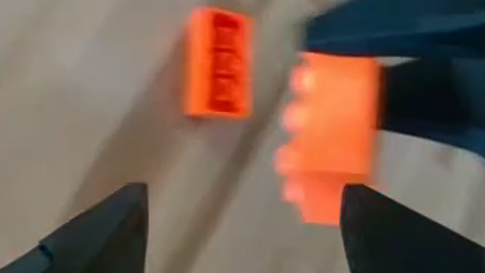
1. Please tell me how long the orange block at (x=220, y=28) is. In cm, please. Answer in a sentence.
Measured along its longest side, the orange block at (x=220, y=28) is about 6.6 cm.
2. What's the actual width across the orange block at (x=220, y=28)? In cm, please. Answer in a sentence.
The span of the orange block at (x=220, y=28) from edge to edge is 3.9 cm.
